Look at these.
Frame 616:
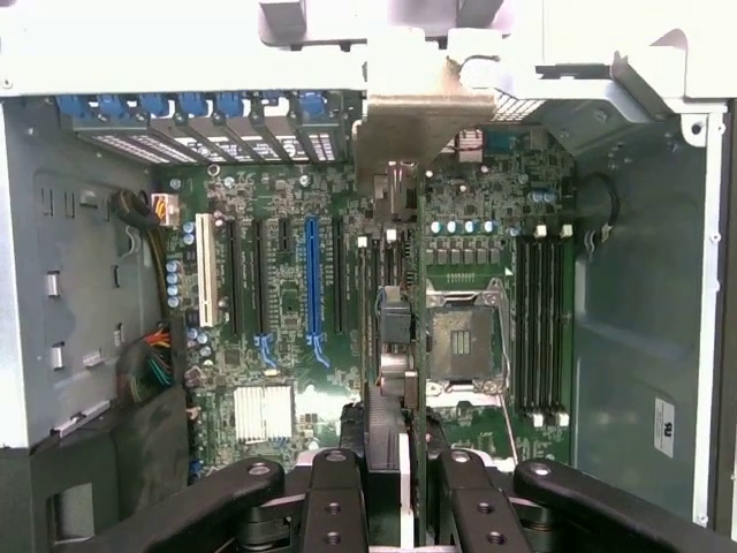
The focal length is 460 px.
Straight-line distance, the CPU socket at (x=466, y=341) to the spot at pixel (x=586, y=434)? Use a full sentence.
Measured point to point, the CPU socket at (x=466, y=341) and the spot at pixel (x=586, y=434) are 0.115 m apart.
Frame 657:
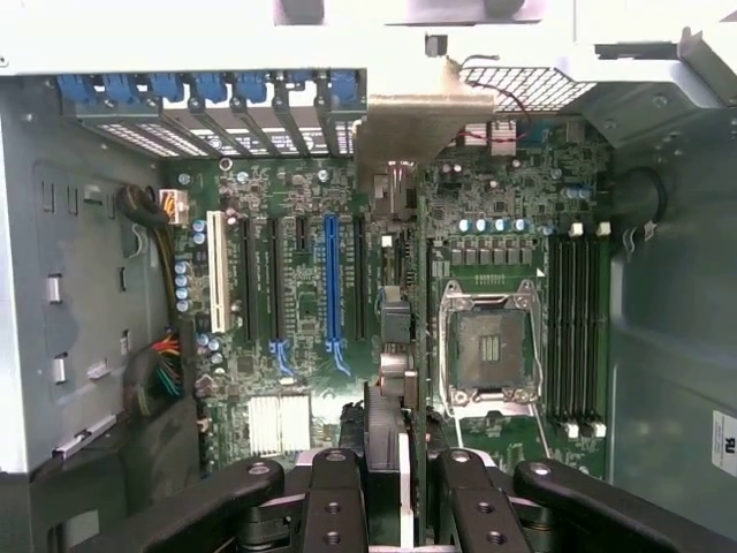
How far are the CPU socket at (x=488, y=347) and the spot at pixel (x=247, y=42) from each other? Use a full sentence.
The distance separating the CPU socket at (x=488, y=347) and the spot at pixel (x=247, y=42) is roughly 0.256 m.
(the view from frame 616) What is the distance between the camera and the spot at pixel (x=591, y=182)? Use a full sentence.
The range from the camera to the spot at pixel (x=591, y=182) is 0.330 m.
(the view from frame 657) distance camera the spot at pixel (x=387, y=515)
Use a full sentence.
The photo places the spot at pixel (x=387, y=515) at a depth of 0.107 m.
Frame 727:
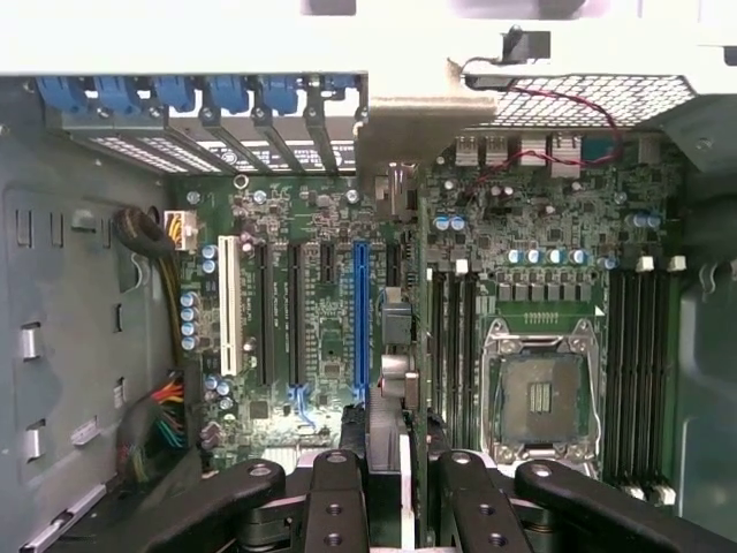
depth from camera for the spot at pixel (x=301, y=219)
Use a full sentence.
From where the picture was taken, the spot at pixel (x=301, y=219) is about 0.286 m away.
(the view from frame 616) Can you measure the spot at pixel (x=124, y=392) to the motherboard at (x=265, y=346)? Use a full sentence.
The Euclidean distance from the spot at pixel (x=124, y=392) to the motherboard at (x=265, y=346) measures 0.099 m.
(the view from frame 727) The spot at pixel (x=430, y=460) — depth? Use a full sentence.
The camera's distance to the spot at pixel (x=430, y=460) comes out to 0.111 m.
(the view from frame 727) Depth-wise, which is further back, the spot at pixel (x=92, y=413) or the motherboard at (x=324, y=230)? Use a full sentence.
Measured from the camera, the farther of the spot at pixel (x=92, y=413) and the motherboard at (x=324, y=230) is the motherboard at (x=324, y=230).
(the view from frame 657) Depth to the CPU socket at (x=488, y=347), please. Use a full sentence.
The CPU socket at (x=488, y=347) sits 0.338 m from the camera.
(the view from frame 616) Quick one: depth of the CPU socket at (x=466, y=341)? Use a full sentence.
As far as I can tell, the CPU socket at (x=466, y=341) is 0.360 m from the camera.
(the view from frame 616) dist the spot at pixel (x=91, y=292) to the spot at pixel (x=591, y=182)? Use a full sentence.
The real-world distance between the spot at pixel (x=91, y=292) and the spot at pixel (x=591, y=182) is approximately 0.344 m.
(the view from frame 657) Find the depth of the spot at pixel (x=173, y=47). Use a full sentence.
Measured from the camera, the spot at pixel (x=173, y=47) is 0.174 m away.
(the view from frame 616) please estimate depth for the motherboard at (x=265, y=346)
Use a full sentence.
The camera's distance to the motherboard at (x=265, y=346) comes out to 0.348 m.
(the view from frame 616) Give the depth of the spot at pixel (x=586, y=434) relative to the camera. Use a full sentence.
The camera sees the spot at pixel (x=586, y=434) at a depth of 0.346 m.
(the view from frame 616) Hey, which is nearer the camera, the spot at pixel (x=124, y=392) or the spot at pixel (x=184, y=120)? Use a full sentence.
Of the two, the spot at pixel (x=124, y=392) and the spot at pixel (x=184, y=120), the one nearest the camera is the spot at pixel (x=184, y=120).
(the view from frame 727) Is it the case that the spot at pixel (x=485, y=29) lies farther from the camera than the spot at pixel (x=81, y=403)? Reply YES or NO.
NO
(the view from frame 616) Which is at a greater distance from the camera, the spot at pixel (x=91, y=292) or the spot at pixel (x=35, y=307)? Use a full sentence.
Of the two, the spot at pixel (x=91, y=292) and the spot at pixel (x=35, y=307), the farther is the spot at pixel (x=91, y=292).
